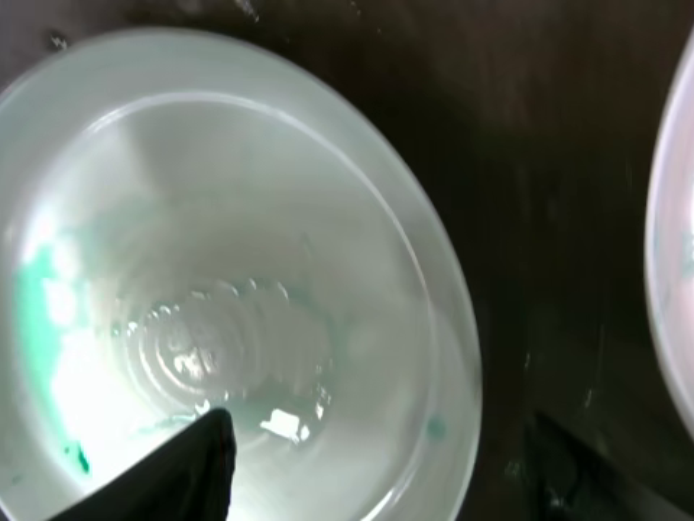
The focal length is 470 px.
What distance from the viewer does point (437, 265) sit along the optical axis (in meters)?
0.129

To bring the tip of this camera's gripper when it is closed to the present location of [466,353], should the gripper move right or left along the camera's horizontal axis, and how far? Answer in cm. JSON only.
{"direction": "right", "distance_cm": 2.7}

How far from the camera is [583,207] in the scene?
0.384ft

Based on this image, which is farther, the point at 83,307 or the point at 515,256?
the point at 83,307

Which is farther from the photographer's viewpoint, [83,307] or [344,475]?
[83,307]

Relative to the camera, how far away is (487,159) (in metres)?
0.123

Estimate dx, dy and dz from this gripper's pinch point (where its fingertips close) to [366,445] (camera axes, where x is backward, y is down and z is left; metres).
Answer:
(-0.046, 0.021, 0.000)

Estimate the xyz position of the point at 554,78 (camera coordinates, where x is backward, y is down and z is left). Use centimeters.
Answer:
(-11.5, -4.6, -5.3)

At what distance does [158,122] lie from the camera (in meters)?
0.145

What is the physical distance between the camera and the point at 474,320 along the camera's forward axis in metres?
0.128

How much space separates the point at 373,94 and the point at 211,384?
10.2 cm

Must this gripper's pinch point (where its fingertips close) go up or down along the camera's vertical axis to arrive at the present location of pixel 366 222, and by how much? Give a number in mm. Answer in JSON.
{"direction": "up", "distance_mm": 45}

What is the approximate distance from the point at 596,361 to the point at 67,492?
0.181m

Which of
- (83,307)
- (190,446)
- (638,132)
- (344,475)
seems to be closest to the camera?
(190,446)

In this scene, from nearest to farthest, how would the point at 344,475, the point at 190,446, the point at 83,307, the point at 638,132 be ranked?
1. the point at 190,446
2. the point at 638,132
3. the point at 344,475
4. the point at 83,307

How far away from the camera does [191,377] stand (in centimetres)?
15.4

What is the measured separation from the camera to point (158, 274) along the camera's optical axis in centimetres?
15.3

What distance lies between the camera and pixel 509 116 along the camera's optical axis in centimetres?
12.0

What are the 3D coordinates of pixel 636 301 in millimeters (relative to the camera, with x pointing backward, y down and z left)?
(-116, 11, -75)

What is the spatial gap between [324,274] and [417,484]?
0.068 meters

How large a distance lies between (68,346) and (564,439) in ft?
0.527

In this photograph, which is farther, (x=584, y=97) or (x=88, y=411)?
(x=88, y=411)

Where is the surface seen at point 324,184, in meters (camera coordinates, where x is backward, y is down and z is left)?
(-0.133, -0.021, 0.006)

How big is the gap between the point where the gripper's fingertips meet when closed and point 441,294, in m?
0.047

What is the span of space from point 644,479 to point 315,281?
0.106m

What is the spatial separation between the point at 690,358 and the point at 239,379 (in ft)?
0.403

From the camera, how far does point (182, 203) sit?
0.481ft
